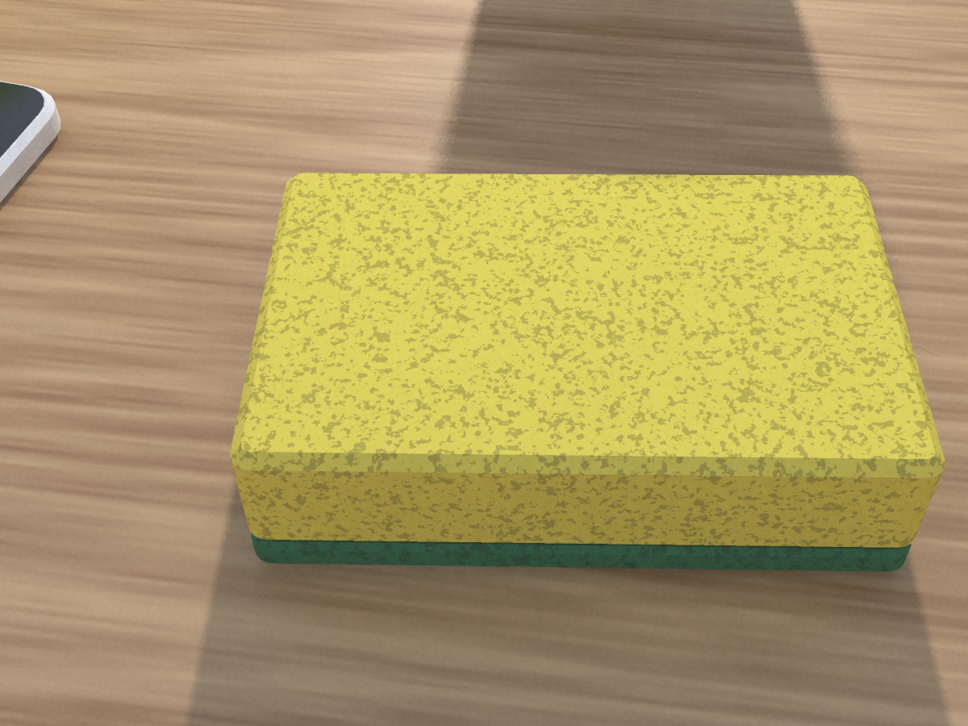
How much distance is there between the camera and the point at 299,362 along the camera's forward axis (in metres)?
0.20

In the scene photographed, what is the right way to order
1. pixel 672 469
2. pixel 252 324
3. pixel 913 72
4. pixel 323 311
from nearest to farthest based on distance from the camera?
1. pixel 672 469
2. pixel 323 311
3. pixel 252 324
4. pixel 913 72

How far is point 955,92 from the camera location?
0.29 metres

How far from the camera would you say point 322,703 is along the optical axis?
0.19 meters

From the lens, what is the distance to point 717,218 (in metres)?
0.22

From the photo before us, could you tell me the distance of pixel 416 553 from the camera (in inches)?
7.99

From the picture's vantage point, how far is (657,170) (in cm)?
27.6

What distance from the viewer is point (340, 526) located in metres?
0.20

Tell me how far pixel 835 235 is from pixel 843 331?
0.93 inches

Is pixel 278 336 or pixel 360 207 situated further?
pixel 360 207

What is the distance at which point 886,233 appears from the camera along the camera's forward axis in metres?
0.26

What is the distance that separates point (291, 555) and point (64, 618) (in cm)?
3.8

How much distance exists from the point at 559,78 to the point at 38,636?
0.18 meters

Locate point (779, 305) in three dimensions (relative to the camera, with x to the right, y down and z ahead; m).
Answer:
(0.050, -0.010, 0.207)

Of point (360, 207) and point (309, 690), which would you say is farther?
point (360, 207)

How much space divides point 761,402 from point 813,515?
0.064 feet

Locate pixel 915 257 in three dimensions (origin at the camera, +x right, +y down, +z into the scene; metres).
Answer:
(0.089, -0.022, 0.256)

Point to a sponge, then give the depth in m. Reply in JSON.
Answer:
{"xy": [582, 376], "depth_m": 0.197}
